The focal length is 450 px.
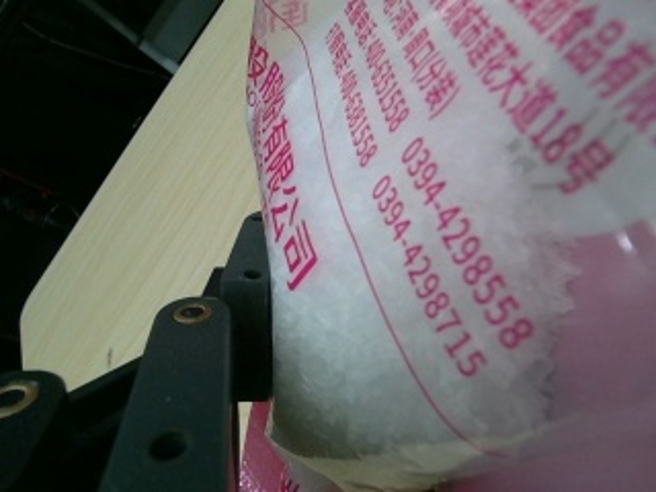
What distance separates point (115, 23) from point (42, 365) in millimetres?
1341

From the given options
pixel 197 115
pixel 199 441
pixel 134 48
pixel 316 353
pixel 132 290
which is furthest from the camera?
pixel 134 48

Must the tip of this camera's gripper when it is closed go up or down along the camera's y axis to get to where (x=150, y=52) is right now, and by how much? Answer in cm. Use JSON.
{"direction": "up", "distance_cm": 63.6}

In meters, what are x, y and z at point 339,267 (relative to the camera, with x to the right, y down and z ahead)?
(0.002, 0.004, 0.074)

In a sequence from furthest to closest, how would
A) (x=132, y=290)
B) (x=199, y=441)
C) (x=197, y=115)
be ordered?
(x=197, y=115)
(x=132, y=290)
(x=199, y=441)

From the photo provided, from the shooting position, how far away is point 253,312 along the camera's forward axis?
0.084m

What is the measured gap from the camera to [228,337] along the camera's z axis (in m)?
0.071

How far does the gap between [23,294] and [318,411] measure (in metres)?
1.480

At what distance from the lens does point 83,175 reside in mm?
1692

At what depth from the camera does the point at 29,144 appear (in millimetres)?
1564

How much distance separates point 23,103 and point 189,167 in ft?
4.996

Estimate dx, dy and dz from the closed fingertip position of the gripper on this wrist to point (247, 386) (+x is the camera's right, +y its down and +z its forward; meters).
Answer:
(-0.019, 0.031, -0.024)

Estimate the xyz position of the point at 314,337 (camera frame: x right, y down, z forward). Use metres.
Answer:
(-0.002, 0.015, 0.075)

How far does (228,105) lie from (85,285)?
206mm

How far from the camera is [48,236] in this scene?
136.9cm

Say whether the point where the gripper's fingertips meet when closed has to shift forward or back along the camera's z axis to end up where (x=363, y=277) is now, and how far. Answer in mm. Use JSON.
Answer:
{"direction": "back", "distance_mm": 37}

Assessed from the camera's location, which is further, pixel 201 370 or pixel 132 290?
pixel 132 290

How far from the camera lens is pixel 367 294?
0.070 meters

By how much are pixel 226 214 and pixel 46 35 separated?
1.582m

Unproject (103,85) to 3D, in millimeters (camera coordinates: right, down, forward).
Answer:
(-822, -590, 1615)

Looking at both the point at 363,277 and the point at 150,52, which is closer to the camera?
the point at 363,277

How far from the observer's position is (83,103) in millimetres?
1603

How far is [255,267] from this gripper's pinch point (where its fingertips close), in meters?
0.027

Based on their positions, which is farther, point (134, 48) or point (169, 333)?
point (134, 48)

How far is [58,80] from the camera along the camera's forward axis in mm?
1530

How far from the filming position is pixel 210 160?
0.341 meters

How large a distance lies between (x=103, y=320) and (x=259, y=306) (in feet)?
1.029
